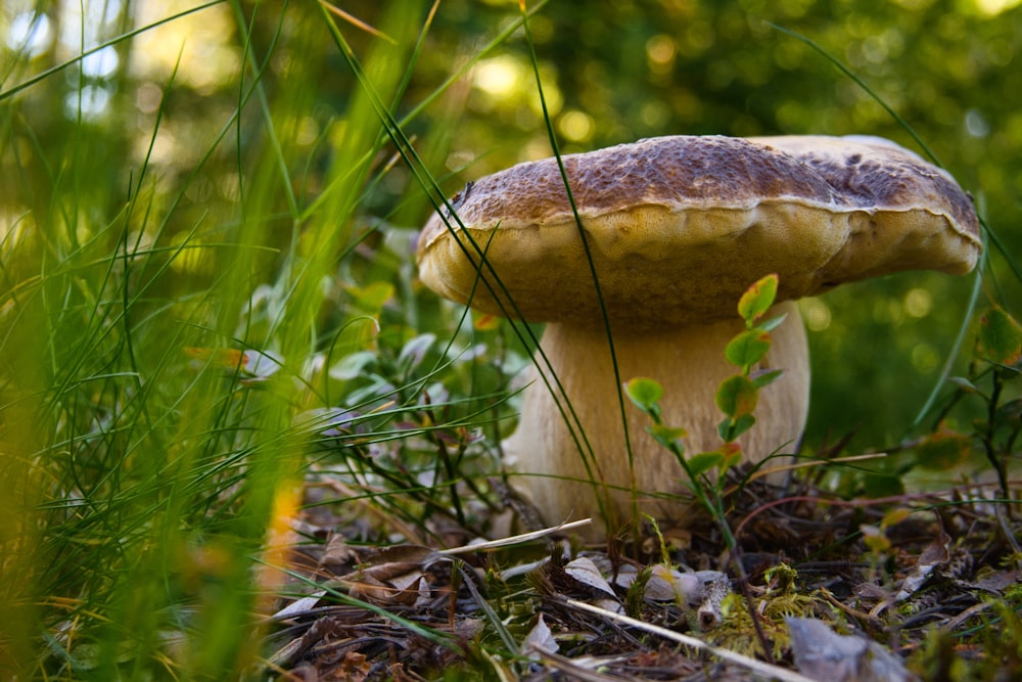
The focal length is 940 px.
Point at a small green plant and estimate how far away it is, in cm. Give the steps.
Location: (727, 401)
Opposite edges: (690, 489), (772, 274)
Size in the image = √((772 - 690)² + (489 - 274)²) = 230 px
Real size ≈ 4.8 cm
Depth = focal length · real size / size in the image = 940 · 4.8 / 230 = 19.6 cm
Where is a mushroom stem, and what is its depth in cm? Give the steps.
Location: (680, 406)
Opposite edges: (512, 467), (806, 355)
Size in the image = √((806 - 512)² + (467 - 355)²) = 315 px
Real size ≈ 9.2 cm
Depth = focal length · real size / size in the image = 940 · 9.2 / 315 = 27.5 cm
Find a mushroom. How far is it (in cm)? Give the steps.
Location: (675, 287)
Opposite edges: (536, 361), (944, 173)
Size in the image = √((944 - 536)² + (361 - 173)²) = 449 px
Real size ≈ 11.4 cm
Depth = focal length · real size / size in the image = 940 · 11.4 / 449 = 23.9 cm
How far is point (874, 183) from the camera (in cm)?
23.3
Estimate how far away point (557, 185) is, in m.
0.222
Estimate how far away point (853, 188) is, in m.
0.233
